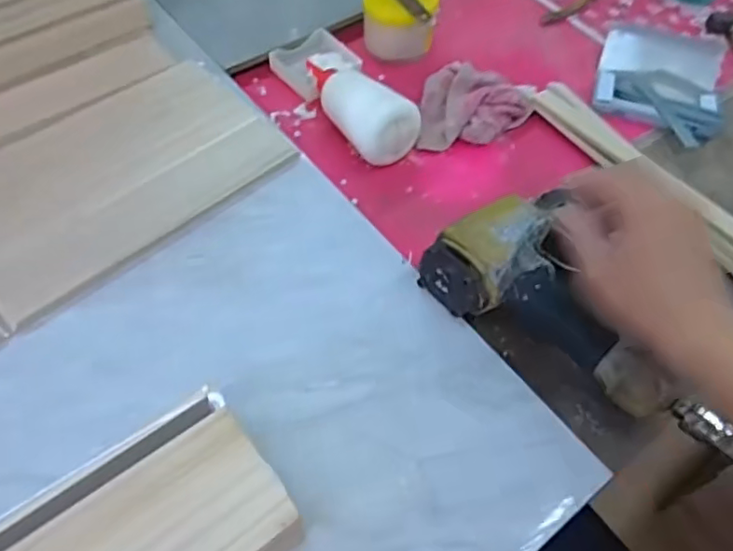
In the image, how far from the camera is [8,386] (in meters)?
0.41

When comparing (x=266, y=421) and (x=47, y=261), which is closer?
(x=266, y=421)

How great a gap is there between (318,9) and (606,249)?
460mm

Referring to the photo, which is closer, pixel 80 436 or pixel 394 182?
pixel 80 436

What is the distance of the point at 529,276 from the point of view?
1.480 ft

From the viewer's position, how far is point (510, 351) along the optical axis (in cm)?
47.0

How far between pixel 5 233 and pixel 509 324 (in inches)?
16.19

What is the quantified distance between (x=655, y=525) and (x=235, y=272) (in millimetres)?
511

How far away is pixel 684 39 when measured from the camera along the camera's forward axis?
71.4 cm

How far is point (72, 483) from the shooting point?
0.34m

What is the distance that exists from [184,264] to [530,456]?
0.30m

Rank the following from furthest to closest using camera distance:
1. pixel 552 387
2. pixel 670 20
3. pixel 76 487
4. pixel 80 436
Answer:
1. pixel 670 20
2. pixel 552 387
3. pixel 80 436
4. pixel 76 487

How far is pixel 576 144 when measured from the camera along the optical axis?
595 millimetres

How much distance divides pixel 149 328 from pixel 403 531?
0.757ft

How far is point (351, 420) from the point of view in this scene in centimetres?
41.9

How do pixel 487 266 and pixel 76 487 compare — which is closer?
pixel 76 487

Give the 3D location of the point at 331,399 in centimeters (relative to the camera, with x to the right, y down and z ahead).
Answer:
(-2.5, 8.7, 42.7)

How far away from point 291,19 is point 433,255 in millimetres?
369

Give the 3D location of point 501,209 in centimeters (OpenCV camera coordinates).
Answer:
(10.8, -5.2, 48.1)

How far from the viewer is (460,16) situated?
0.70m

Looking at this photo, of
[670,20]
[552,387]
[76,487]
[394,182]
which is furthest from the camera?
[670,20]

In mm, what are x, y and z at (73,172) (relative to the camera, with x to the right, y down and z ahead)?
(-253, -89, 521)

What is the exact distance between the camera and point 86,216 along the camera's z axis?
0.50 meters
